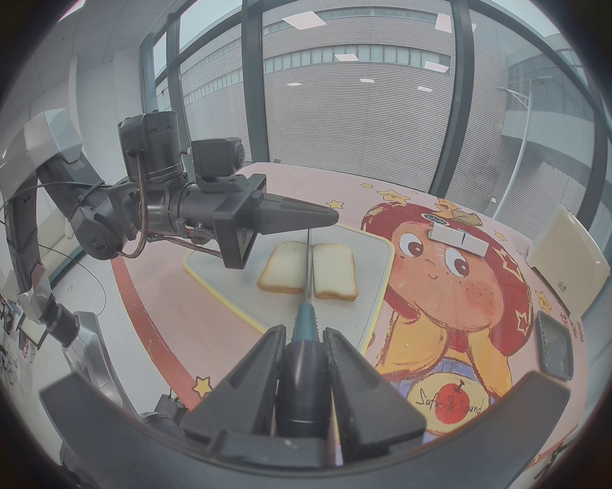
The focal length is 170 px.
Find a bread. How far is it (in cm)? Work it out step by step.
Location: (334, 262)
Opposite edges: (313, 273), (355, 271)
Size in the image = √((355 - 313)² + (273 - 271)²) = 42 px
Physical size ≈ 4.8 cm
Distance from the camera = focal length · physical size / size in the image = 170 · 4.8 / 42 = 19.4 cm
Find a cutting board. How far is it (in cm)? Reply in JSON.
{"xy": [234, 287], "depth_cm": 17.5}
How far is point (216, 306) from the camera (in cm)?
15.8
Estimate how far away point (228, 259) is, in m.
0.120
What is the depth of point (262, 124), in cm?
120.3
